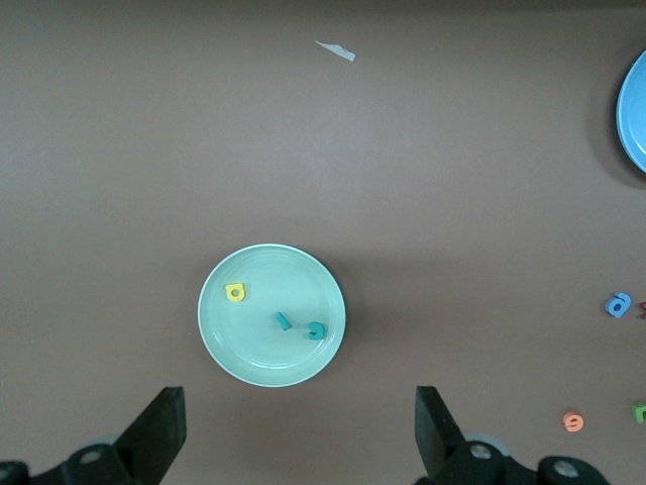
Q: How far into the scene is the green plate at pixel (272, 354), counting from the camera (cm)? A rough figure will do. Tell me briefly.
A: The distance between the lens and the green plate at pixel (272, 354) is 55 cm.
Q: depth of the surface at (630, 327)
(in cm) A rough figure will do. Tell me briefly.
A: Relative to the camera, the surface at (630, 327) sits at a depth of 54 cm.
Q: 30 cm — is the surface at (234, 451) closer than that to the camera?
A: nope
